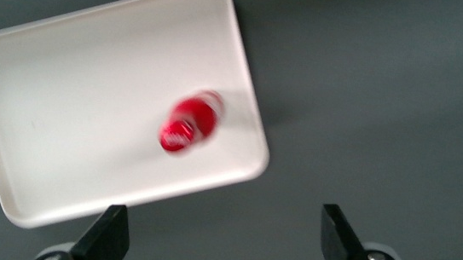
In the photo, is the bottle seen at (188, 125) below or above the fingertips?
The bottle seen at (188, 125) appears above the fingertips in the photo.
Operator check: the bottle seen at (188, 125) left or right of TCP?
Hmm, left.
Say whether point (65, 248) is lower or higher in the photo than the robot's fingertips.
Point (65, 248) is lower in the photo.
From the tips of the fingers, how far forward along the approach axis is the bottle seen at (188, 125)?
About 14 centimetres, forward only.
